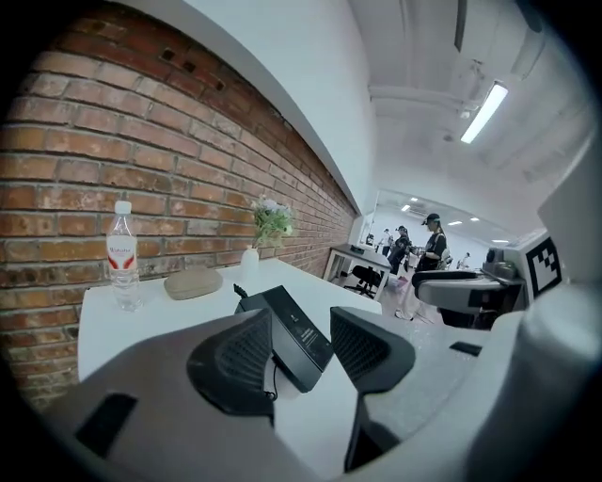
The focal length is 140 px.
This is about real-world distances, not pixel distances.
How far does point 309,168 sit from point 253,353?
96.6 centimetres

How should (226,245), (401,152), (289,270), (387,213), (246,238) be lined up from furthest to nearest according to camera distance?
(387,213)
(401,152)
(289,270)
(246,238)
(226,245)

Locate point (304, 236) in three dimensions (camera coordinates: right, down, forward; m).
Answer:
(0.018, -0.025, 1.087)

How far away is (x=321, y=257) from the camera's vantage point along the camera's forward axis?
163.7 cm

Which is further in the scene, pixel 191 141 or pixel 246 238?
pixel 246 238

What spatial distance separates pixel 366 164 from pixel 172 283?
7.366 ft

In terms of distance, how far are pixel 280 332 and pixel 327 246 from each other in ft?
5.040

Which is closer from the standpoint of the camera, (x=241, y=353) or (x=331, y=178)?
(x=241, y=353)

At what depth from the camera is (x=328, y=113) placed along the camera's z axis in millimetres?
605

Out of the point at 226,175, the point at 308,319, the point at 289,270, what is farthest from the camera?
the point at 289,270

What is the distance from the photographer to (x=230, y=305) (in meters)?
0.340

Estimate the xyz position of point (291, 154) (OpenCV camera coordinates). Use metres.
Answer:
(-0.057, -0.447, 0.683)

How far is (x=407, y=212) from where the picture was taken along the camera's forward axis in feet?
14.374

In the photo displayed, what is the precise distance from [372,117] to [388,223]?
401.6 cm

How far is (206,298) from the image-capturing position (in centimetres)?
32.9

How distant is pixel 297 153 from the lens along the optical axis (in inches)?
28.53

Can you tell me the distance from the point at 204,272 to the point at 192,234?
13.8cm

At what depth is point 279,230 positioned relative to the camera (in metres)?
0.500

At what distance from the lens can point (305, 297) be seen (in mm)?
496

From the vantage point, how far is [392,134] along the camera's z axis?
2103mm

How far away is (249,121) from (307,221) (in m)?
0.741

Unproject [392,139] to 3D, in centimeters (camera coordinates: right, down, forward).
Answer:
(185.3, -205.3, 227.4)

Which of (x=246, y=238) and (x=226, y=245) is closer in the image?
(x=226, y=245)
